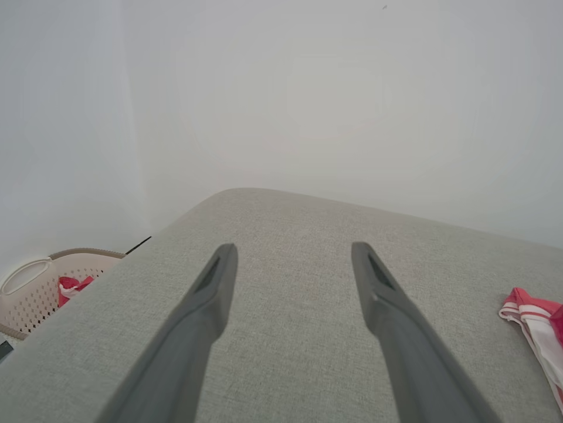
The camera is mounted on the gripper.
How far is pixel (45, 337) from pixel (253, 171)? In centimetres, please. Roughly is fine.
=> 53 cm
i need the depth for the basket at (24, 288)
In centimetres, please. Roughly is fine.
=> 61 cm
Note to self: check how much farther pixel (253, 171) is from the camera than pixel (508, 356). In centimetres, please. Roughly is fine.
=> 49 cm
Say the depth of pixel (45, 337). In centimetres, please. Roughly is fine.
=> 27 cm
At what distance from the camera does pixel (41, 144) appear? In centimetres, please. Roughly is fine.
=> 58 cm
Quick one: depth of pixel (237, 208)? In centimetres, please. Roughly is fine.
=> 47 cm
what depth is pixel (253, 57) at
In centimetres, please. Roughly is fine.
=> 59 cm
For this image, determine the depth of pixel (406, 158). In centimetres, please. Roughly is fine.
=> 60 cm
